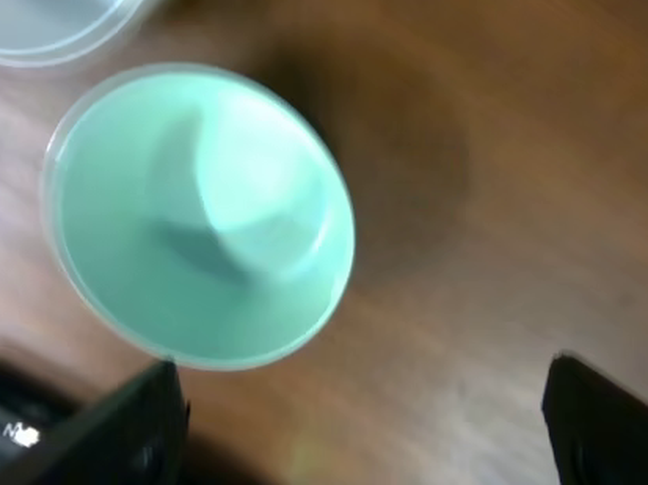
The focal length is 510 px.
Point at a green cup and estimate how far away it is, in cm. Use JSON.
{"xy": [200, 218], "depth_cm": 24.0}
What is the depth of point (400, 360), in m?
0.259
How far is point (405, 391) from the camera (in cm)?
26.5
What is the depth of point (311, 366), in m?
0.265
